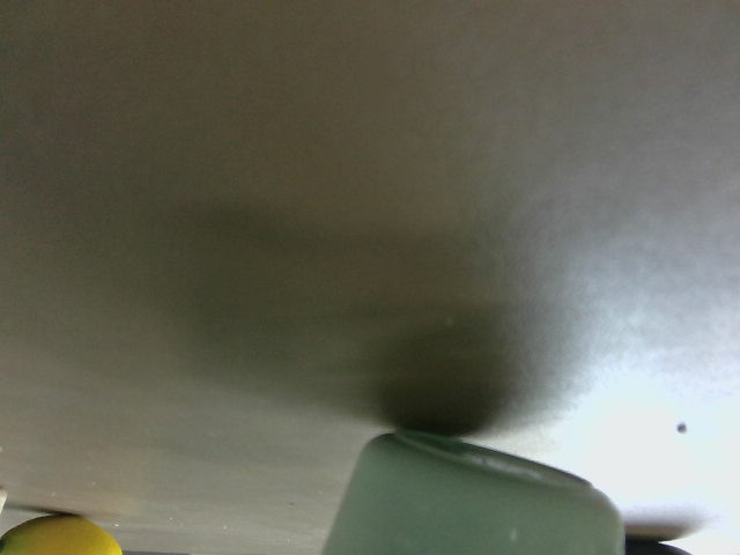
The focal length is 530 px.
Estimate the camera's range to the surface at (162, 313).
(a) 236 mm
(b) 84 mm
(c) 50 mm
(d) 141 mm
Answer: b
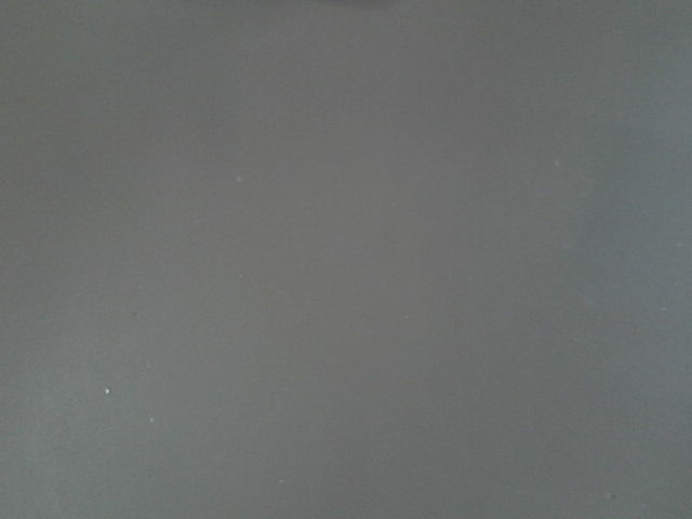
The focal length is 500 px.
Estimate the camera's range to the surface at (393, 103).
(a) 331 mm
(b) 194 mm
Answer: a
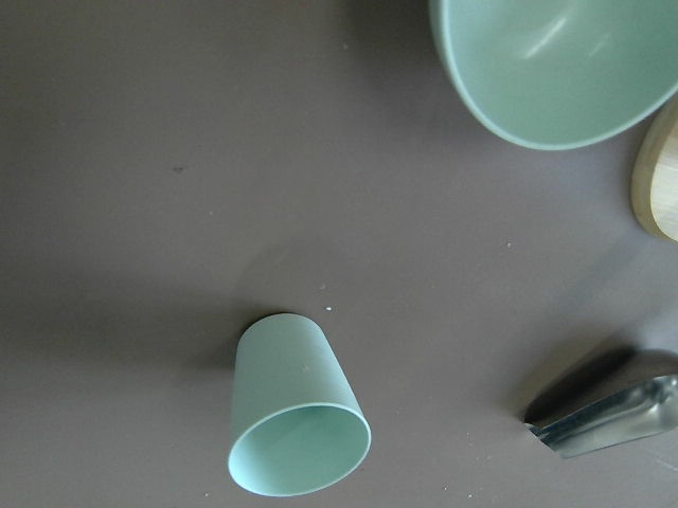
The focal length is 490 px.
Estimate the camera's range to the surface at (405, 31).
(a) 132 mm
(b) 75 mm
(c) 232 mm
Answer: c
